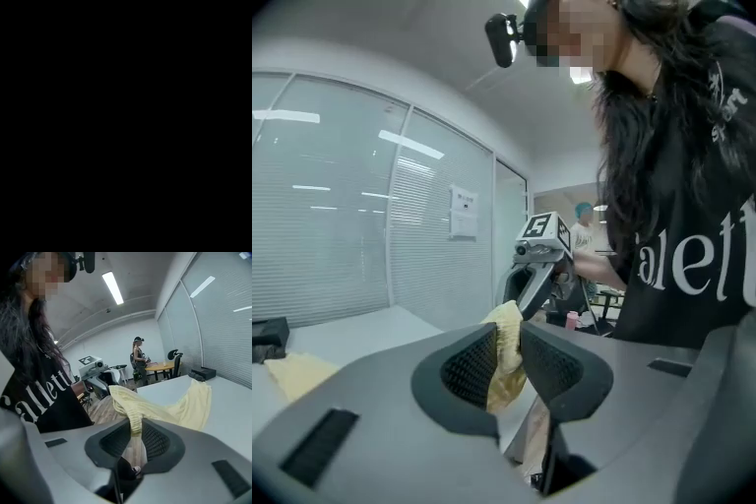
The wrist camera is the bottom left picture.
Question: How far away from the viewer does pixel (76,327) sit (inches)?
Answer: about 121.1 in

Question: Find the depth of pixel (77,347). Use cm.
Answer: about 372.5 cm

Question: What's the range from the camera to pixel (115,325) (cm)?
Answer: about 306.2 cm

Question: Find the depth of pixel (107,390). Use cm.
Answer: about 16.4 cm

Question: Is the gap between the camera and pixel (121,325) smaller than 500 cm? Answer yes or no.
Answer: yes

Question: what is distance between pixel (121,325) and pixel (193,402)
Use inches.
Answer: about 147.2 in

